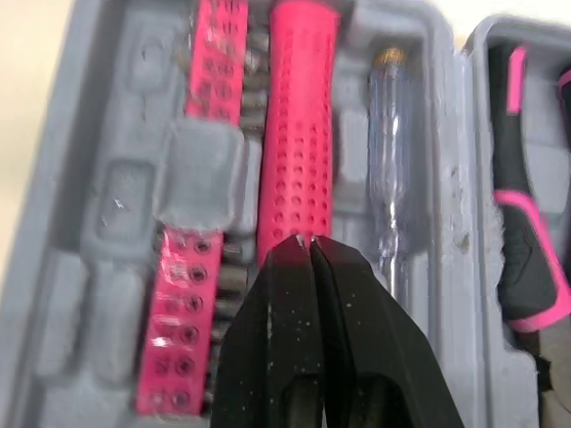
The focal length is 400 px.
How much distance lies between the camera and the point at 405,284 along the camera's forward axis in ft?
0.385

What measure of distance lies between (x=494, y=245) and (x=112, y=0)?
0.460 feet

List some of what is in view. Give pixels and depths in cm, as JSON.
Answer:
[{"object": "pink handle", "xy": [300, 123], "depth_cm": 11.9}]

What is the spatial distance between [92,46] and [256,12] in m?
0.053

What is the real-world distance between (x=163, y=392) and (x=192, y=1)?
0.120m

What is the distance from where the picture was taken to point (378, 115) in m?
0.134

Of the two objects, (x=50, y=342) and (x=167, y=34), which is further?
(x=167, y=34)

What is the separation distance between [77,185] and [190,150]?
0.108 ft

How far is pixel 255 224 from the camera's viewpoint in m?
0.115

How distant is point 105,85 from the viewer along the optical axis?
12.1cm

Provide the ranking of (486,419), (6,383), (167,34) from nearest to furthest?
(6,383) < (486,419) < (167,34)

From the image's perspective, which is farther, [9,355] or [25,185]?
[25,185]

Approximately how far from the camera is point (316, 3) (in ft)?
0.424

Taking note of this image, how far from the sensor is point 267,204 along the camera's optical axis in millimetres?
114

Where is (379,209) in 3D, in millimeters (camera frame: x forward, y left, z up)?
(127, -30, 1)

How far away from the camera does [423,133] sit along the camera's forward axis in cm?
12.9

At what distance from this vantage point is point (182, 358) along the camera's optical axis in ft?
0.323

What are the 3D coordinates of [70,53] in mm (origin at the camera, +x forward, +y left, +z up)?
(111, 61, 45)
